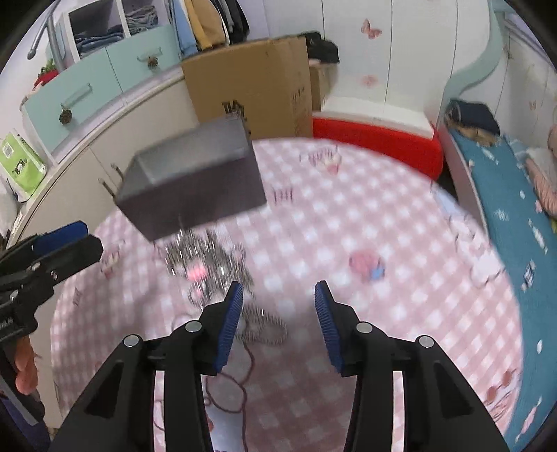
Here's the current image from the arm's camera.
Q: More than 9.9 cm between the camera and the spot at (x=321, y=194)?
a: Yes b: No
A: a
Q: how far is it the spot at (x=386, y=361) to the spot at (x=308, y=228)
a: 14.7 cm b: 21.3 cm
A: a
Q: is the spot at (x=308, y=228) closer than 9 cm to the camera
a: Yes b: No
A: b
Q: Who's farther from the camera here, the spot at (x=386, y=361) or the spot at (x=329, y=271)?
a: the spot at (x=329, y=271) b: the spot at (x=386, y=361)
A: a
Q: Distance from the spot at (x=321, y=194) to the spot at (x=329, y=271)?
a: 18.1 cm b: 8.7 cm
A: b
Q: How far off is the spot at (x=423, y=168) from whoever took this picture?
a: 47.8 cm b: 23.4 cm c: 98.0 cm
A: c
Q: From this vantage point, how far off is the spot at (x=459, y=291)?
a: 23.9 cm b: 13.4 cm
A: b
